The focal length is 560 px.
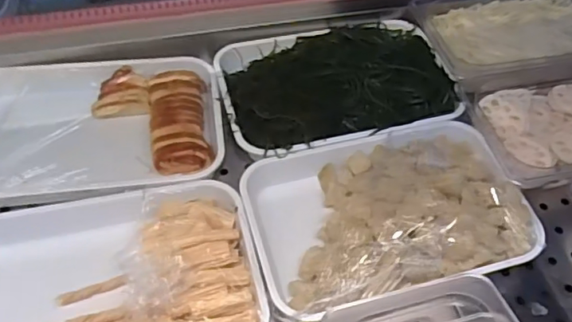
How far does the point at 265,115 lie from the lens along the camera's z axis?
0.64m

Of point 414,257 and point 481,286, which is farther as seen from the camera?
point 414,257

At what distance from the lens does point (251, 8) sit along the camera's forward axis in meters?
0.98

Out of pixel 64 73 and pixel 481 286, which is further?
pixel 64 73

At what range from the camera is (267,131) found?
2.067ft

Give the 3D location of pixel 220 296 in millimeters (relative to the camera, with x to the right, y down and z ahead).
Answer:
(-60, 127, 524)

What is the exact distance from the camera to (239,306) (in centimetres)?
52.1

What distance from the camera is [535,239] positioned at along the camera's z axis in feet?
1.82

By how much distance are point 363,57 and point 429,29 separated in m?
0.12

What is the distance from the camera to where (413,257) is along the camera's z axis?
52.7 centimetres

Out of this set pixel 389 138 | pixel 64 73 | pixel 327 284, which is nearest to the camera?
pixel 327 284

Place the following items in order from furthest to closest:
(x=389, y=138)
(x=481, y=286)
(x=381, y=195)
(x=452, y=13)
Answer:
(x=452, y=13) > (x=389, y=138) > (x=381, y=195) > (x=481, y=286)

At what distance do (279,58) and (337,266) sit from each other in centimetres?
29.6

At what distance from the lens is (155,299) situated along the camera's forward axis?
511 mm

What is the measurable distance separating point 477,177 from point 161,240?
1.136 feet

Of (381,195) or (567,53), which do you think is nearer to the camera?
(381,195)

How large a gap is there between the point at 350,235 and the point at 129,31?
555 millimetres

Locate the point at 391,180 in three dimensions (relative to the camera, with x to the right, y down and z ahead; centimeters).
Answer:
(11.5, 2.2, 59.4)

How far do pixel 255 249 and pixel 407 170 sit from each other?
0.623 ft

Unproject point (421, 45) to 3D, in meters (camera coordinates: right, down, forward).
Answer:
(0.187, -0.157, 0.756)

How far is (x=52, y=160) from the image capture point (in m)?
0.62

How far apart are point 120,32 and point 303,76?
14.13 inches

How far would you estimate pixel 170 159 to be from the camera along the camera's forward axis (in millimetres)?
648
